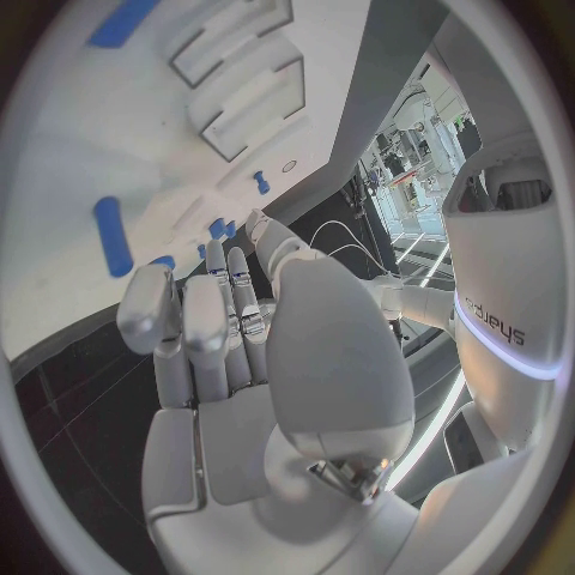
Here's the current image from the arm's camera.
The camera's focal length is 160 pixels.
Tell me the distance between the camera and the spot at pixel x=363, y=227. Answer in a sentence. Answer: From the lens, the spot at pixel x=363, y=227 is about 67.0 cm away.
What's the spatial distance between the spot at pixel x=224, y=121 and the spot at pixel x=346, y=238? Answer in a sentence. Answer: The spot at pixel x=224, y=121 and the spot at pixel x=346, y=238 sit about 71.4 cm from each other.
For this image, is the camera closer to the spot at pixel x=267, y=199 or not, when compared with the spot at pixel x=319, y=176? Write 1 for yes and 0 for no. Answer: 1
For this image, is the spot at pixel x=369, y=205 less than 270 cm away from the camera? Write 1 for yes and 0 for no. Answer: 1
Is the spot at pixel x=298, y=165 located more distant from the camera compared to the spot at pixel x=346, y=238? Write 1 for yes and 0 for no. Answer: 0
